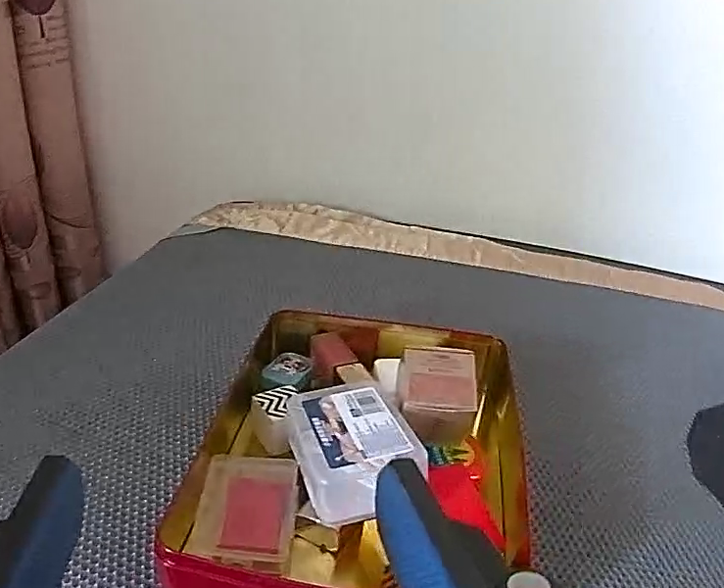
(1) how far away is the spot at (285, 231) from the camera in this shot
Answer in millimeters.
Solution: Roughly 745mm from the viewpoint.
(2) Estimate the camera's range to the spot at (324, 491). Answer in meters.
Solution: Around 0.295m.
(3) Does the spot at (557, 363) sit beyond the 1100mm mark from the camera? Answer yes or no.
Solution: No
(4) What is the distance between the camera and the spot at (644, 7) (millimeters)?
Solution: 584mm.
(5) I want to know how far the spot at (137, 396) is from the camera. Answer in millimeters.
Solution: Around 438mm.
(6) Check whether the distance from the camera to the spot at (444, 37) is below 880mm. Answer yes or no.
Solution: Yes
